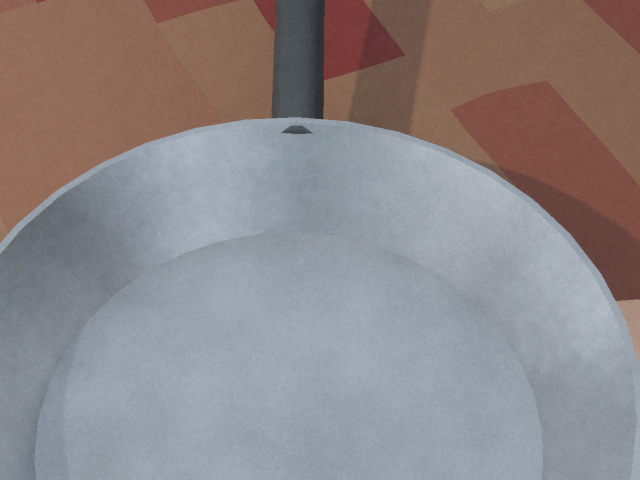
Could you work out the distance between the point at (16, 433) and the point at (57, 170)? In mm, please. 143 millimeters
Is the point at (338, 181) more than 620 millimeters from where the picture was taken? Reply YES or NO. NO
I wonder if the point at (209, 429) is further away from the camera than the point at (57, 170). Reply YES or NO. NO
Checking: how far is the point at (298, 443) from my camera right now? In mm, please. 412 millimeters
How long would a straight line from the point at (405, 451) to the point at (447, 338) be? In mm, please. 53 millimeters
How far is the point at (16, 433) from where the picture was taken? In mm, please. 402 millimeters
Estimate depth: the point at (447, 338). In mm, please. 443 millimeters
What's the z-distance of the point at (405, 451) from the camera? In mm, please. 410 millimeters
